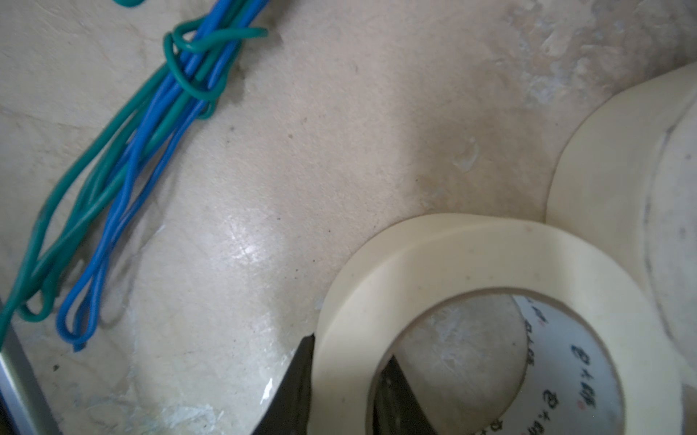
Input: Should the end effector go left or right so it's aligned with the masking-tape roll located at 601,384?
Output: Right.
